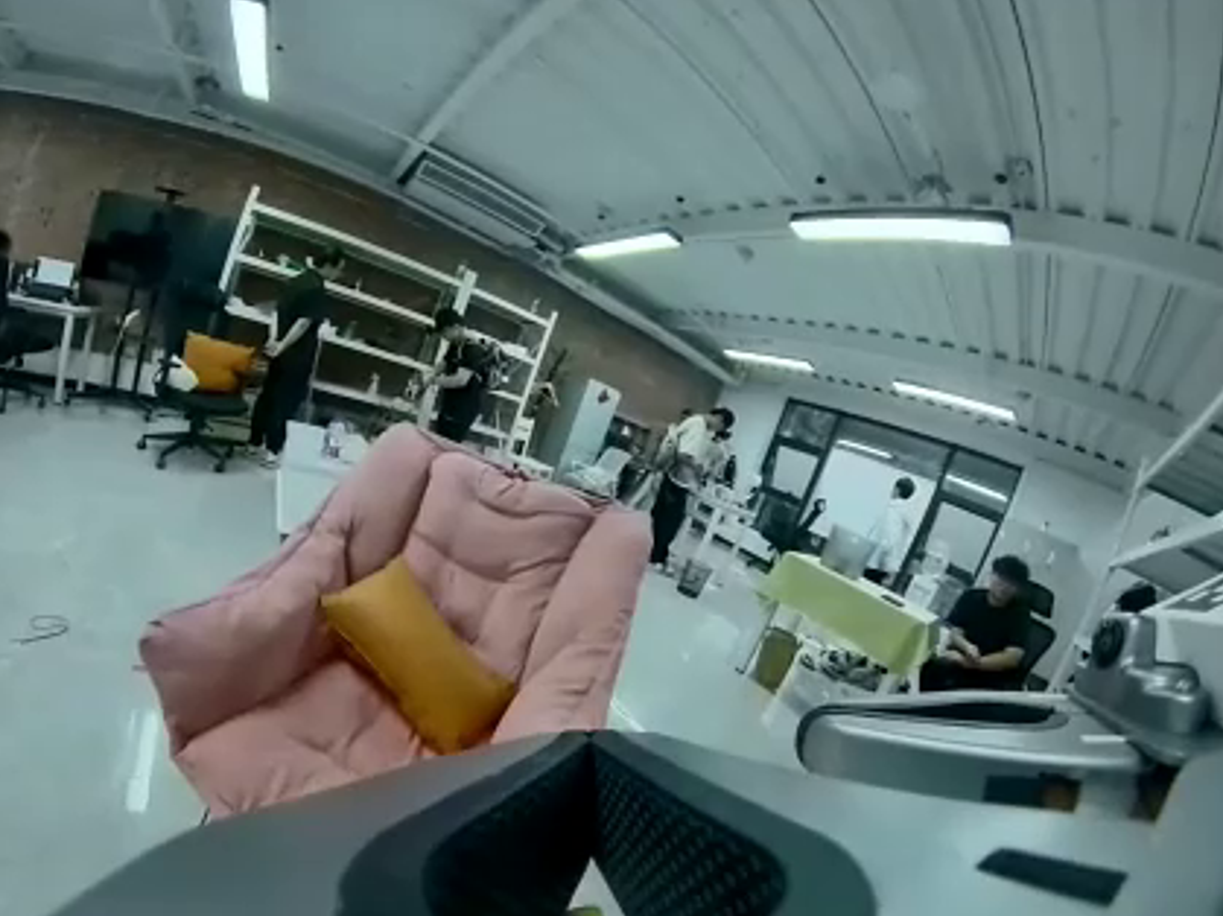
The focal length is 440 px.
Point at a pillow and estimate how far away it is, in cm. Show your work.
Position in the image: (413, 651)
Endpoints: (381, 688), (451, 626)
Size in the image = sqrt((451 - 381)^2 + (688 - 626)^2) = 94 px
True size ≈ 16.0 cm
Depth = focal length * true size / size in the image = 440 * 16.0 / 94 = 74.9 cm
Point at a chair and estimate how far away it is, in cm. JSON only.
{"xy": [249, 663], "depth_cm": 53.2}
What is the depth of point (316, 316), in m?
2.575
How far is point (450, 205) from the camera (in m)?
3.626
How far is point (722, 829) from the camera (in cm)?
6.0
